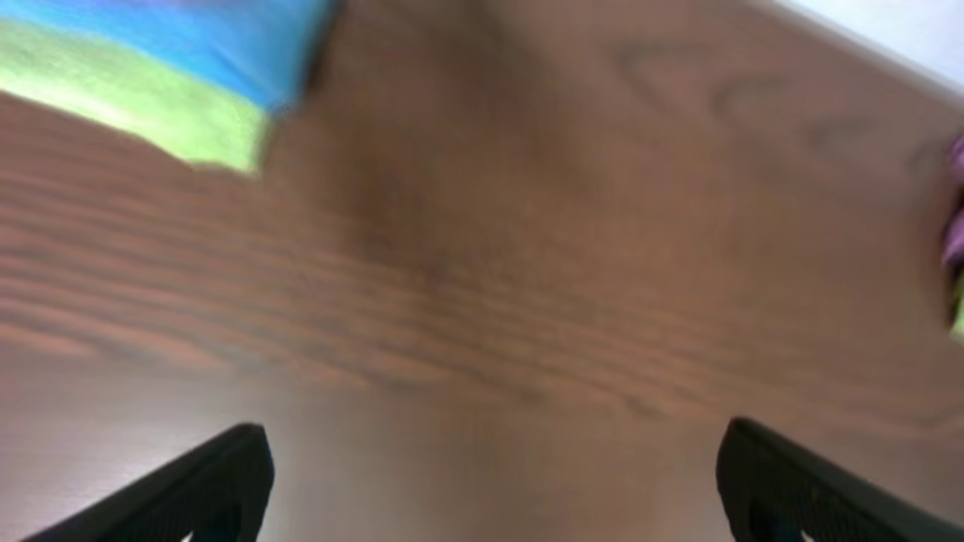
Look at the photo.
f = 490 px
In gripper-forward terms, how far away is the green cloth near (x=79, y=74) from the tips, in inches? About 6.0 in, forward only.
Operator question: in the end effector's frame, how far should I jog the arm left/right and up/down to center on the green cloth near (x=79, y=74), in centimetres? Shift 17.4 cm to the left and 5.7 cm up.
